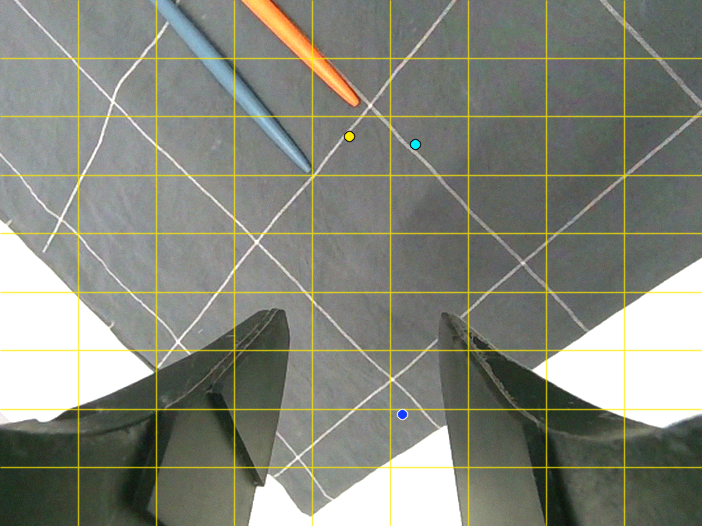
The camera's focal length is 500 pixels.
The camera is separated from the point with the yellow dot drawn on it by 22.0 cm.
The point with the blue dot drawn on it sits 25.4 cm from the camera.
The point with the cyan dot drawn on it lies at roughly 21.0 cm from the camera.
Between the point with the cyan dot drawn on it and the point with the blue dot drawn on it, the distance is 13.6 cm.
